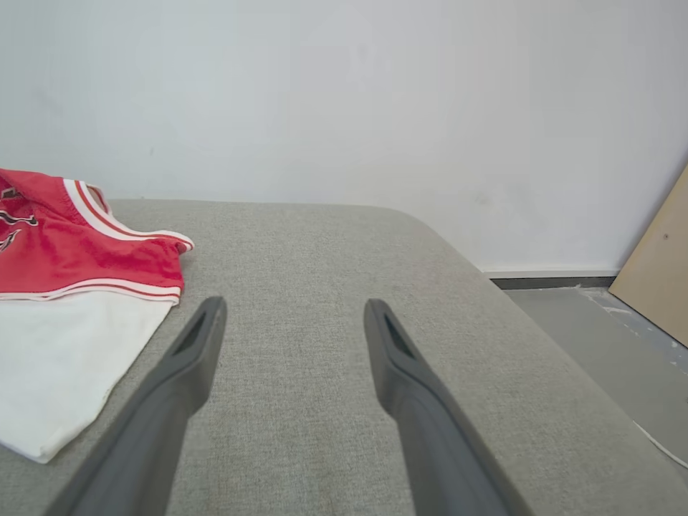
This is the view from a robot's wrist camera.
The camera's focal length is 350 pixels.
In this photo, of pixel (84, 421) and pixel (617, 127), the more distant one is pixel (617, 127).
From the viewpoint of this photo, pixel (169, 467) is 6.5 cm away.
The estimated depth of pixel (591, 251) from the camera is 112.6 cm.
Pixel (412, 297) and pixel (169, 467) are 27.4 cm apart.
